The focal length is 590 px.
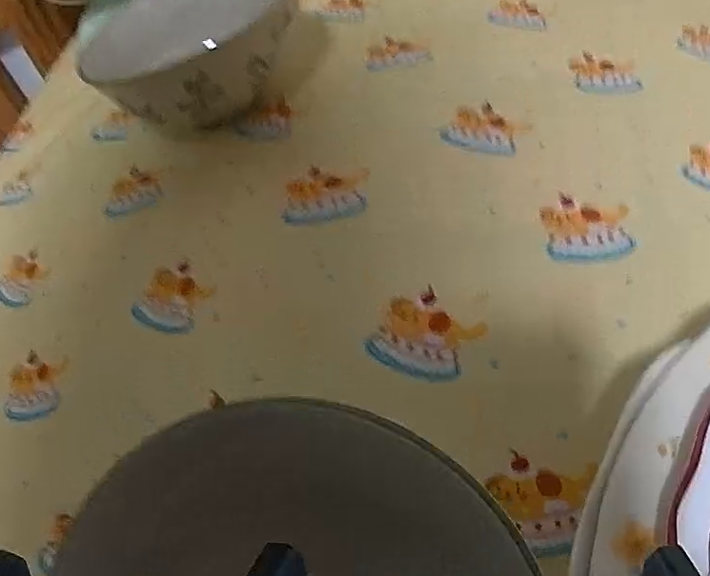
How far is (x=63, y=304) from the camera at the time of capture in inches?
10.79

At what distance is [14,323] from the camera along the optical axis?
10.93 inches

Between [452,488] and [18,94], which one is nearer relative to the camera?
[452,488]

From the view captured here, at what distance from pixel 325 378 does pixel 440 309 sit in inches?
1.98

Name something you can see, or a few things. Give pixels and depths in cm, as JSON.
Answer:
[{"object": "large grey bowl", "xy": [324, 512], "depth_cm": 12.7}, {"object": "flowered plate", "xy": [628, 541], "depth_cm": 12.3}]

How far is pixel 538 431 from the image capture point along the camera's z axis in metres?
0.185

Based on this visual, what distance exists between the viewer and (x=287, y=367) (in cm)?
22.2

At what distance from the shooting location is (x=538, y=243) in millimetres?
229

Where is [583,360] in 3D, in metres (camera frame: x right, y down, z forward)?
(0.081, 0.025, 0.196)

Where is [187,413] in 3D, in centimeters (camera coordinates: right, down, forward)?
(-6.7, 4.6, 22.1)

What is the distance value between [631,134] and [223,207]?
198 millimetres

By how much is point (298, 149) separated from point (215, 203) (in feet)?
0.158

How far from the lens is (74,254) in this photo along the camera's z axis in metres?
0.292

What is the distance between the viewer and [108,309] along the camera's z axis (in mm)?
263

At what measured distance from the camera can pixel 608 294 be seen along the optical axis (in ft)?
0.685

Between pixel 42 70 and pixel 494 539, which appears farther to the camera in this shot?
pixel 42 70

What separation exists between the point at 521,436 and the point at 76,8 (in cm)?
63.0

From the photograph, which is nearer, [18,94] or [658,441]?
[658,441]
